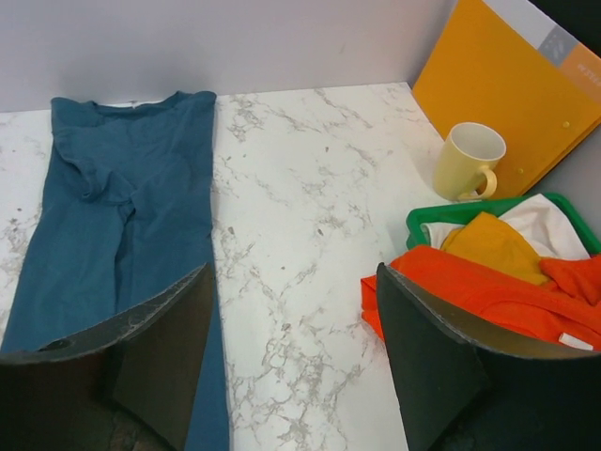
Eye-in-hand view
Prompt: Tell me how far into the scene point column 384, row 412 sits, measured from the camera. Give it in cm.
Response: 40.3 centimetres

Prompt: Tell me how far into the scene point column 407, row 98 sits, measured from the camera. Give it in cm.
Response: 74.1 centimetres

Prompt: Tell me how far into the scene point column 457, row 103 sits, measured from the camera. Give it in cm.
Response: 63.2 centimetres

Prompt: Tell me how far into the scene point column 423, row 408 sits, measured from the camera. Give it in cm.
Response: 9.7 centimetres

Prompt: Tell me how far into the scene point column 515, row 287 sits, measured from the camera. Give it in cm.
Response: 38.4 centimetres

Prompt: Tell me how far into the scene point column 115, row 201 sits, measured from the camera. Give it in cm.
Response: 52.7 centimetres

